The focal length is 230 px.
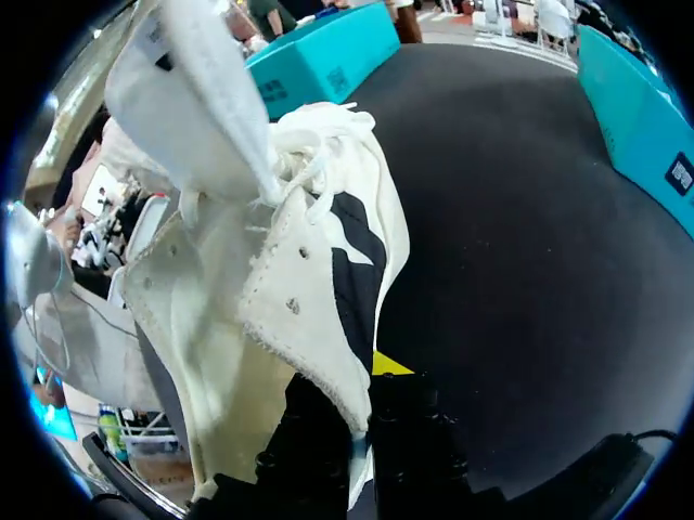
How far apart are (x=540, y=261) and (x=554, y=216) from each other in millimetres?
49

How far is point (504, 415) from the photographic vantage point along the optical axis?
11.6cm

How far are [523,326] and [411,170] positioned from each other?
176mm

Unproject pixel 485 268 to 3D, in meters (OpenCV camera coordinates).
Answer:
(0.095, 0.001, 0.159)

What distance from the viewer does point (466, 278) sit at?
6.39 inches

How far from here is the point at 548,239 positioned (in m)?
0.143

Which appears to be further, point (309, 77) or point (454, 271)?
point (309, 77)

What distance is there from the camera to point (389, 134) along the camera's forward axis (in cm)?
24.1

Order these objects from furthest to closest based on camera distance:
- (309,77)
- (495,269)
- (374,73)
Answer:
(374,73)
(309,77)
(495,269)

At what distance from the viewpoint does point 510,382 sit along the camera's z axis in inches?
4.88

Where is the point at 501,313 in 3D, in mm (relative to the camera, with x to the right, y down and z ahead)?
(103, 35, 144)

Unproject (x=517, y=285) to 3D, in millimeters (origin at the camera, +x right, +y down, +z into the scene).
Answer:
(118, 14, 145)

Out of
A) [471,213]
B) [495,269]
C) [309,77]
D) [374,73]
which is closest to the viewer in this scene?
[495,269]

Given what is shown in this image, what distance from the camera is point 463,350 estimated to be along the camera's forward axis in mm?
146

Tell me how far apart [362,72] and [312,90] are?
4.50 inches

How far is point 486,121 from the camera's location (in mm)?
199

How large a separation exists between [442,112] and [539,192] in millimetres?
156

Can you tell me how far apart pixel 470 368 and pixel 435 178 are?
17.0 cm

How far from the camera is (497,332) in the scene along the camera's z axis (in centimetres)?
14.1

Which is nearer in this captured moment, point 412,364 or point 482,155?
point 412,364

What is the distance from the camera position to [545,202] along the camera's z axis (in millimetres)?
151

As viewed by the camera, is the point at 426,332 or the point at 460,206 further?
the point at 460,206
